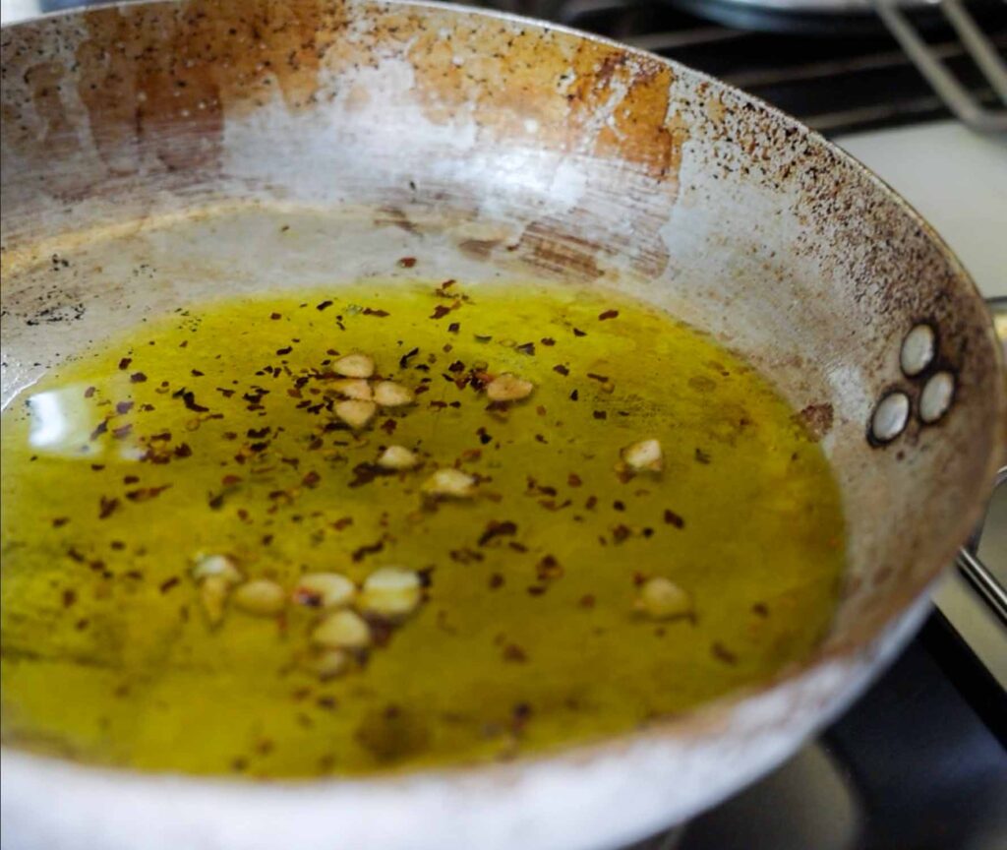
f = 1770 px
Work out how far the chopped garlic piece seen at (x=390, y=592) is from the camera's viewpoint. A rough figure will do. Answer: about 44 cm
